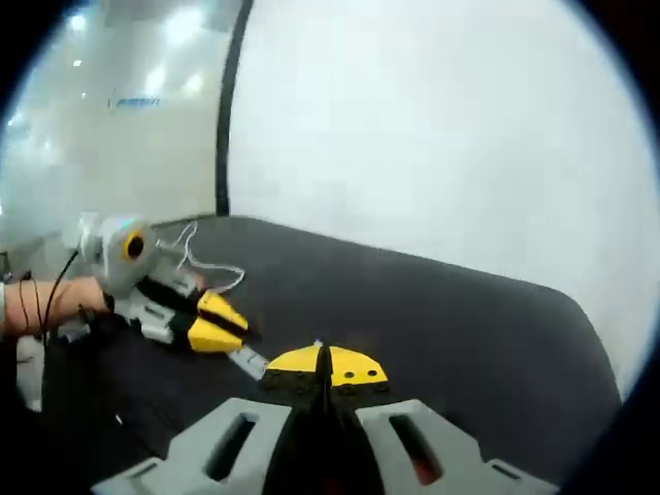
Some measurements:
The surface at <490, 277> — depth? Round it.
~35 cm
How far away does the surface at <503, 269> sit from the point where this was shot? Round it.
~36 cm
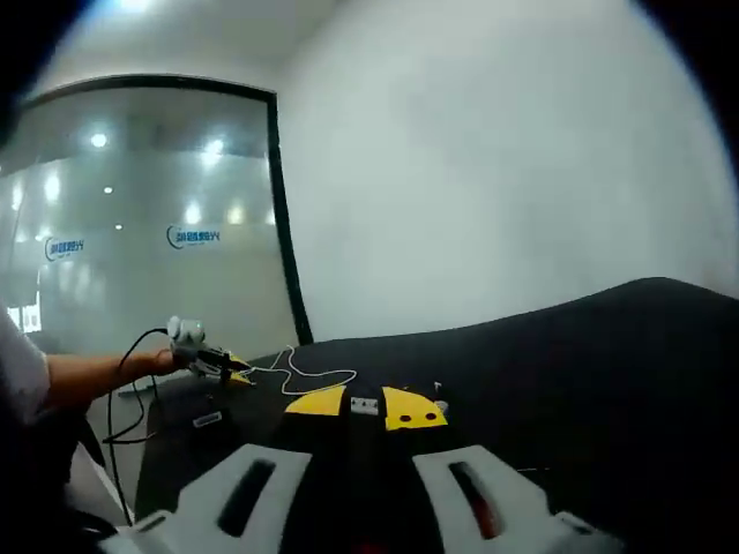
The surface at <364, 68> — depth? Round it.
~72 cm
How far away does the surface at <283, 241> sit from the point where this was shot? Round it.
~113 cm
